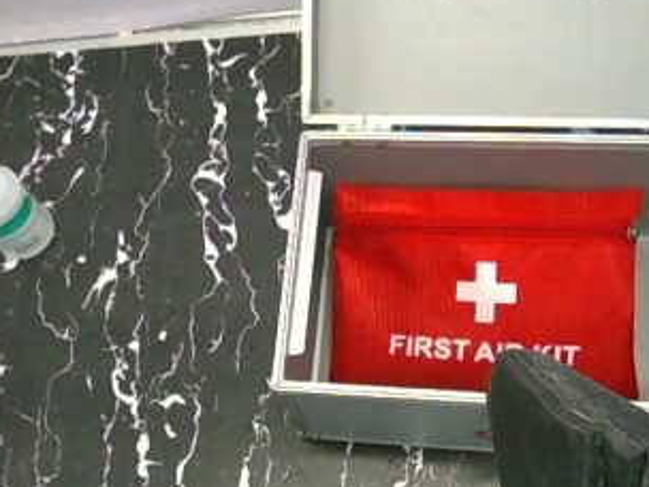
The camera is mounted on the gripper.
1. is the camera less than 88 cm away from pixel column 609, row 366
yes
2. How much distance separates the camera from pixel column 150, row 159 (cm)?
64.6 cm
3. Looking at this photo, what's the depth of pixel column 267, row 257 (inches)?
23.6 in
